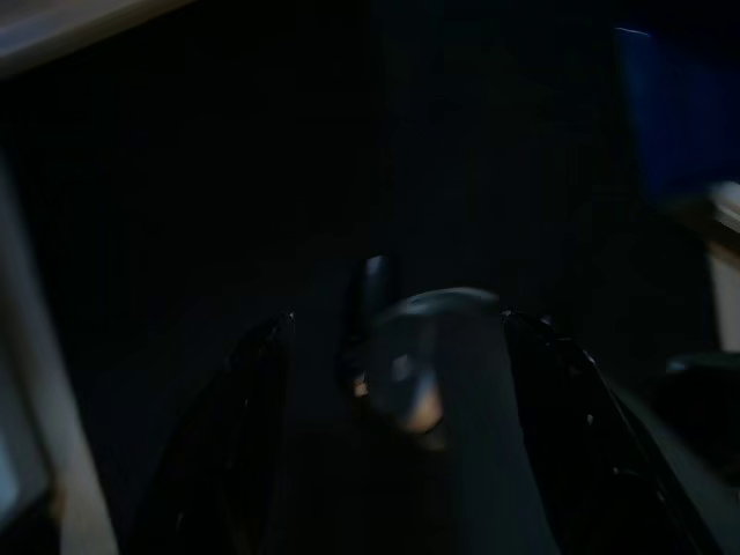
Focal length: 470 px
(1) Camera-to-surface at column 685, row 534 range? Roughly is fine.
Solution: 6 centimeters
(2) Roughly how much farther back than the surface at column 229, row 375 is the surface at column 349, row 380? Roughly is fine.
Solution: 44 centimeters
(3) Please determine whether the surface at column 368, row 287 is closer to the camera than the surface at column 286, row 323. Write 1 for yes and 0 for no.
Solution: 0
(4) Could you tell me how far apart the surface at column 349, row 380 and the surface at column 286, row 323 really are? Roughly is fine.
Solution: 43 centimeters
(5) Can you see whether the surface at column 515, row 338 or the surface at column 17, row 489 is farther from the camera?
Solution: the surface at column 17, row 489
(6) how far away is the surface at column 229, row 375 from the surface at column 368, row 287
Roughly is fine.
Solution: 47 centimeters
